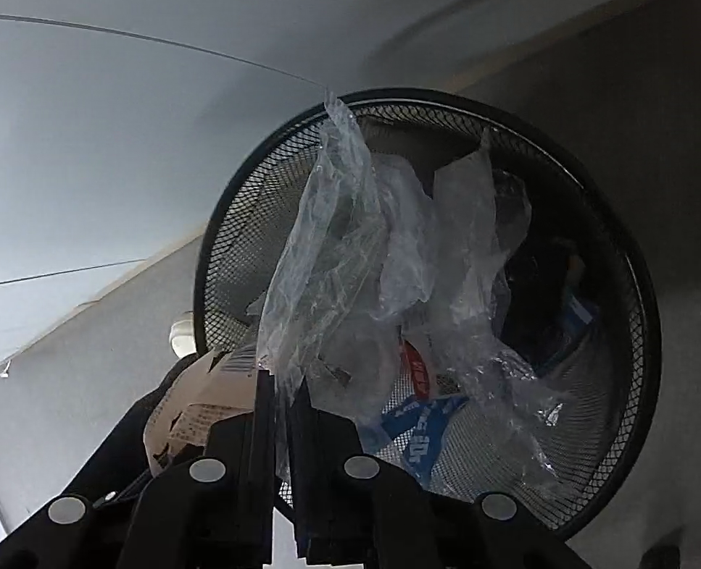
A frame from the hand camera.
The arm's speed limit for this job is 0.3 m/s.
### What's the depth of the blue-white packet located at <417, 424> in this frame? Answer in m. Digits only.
0.276

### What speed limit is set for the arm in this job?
0.3 m/s

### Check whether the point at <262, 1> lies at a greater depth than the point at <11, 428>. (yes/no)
no

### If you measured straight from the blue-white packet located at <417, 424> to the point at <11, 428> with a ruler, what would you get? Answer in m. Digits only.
2.147

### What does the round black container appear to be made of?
black metal mesh

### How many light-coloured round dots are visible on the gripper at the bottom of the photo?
four dots

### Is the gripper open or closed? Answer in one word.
Closed

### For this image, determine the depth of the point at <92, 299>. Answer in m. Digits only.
0.786

